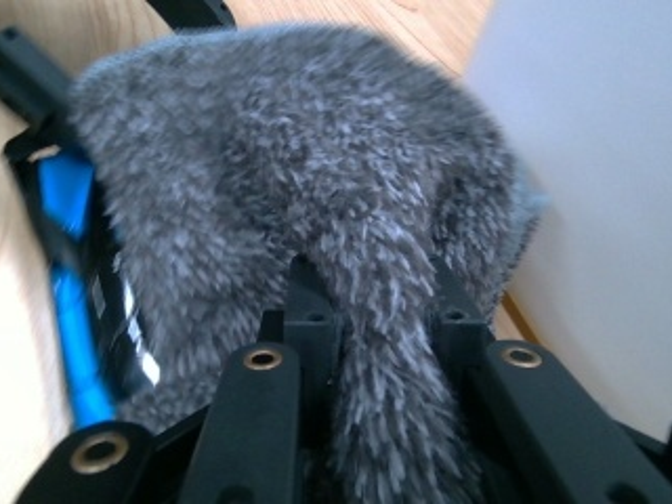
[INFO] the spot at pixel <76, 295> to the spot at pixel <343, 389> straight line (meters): 0.087
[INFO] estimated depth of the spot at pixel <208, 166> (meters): 0.106
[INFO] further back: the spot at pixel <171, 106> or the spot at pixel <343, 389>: spot at pixel <171, 106>
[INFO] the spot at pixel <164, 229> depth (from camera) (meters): 0.100
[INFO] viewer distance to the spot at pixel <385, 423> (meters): 0.069
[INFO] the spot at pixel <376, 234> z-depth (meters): 0.086
